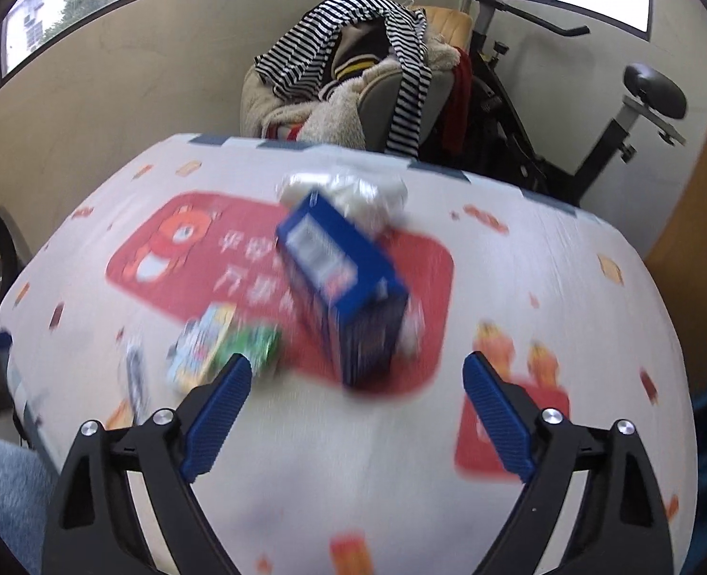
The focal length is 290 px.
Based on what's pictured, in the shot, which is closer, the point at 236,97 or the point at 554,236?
the point at 554,236

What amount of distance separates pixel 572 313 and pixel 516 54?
3.902 feet

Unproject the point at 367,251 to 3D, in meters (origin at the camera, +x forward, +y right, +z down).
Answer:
(0.136, 0.007, -0.017)

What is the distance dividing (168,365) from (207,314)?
0.055 meters

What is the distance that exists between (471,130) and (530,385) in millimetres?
908

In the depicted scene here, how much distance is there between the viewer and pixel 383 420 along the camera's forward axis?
0.176 meters

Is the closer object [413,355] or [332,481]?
[332,481]

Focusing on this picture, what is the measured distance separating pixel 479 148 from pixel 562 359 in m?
0.871

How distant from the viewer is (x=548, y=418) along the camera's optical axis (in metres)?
0.064

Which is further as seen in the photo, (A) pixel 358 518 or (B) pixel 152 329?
(B) pixel 152 329

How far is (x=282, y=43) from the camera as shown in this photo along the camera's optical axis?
62.7 cm

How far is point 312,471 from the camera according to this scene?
0.502 ft

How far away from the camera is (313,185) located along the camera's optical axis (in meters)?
0.245

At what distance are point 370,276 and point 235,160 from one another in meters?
0.404

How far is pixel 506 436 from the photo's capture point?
72mm

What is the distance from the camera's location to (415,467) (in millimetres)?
154

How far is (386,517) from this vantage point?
0.133 m

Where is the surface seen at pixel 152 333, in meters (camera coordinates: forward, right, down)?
(0.211, -0.176, 0.041)

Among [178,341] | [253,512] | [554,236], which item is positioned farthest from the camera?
[554,236]

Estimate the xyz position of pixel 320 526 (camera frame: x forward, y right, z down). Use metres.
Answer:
(0.129, -0.020, 0.140)

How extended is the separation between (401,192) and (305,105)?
576 millimetres

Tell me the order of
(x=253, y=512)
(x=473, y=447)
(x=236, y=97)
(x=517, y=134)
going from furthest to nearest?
(x=236, y=97)
(x=517, y=134)
(x=473, y=447)
(x=253, y=512)

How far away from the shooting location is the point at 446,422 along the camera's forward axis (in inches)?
6.80
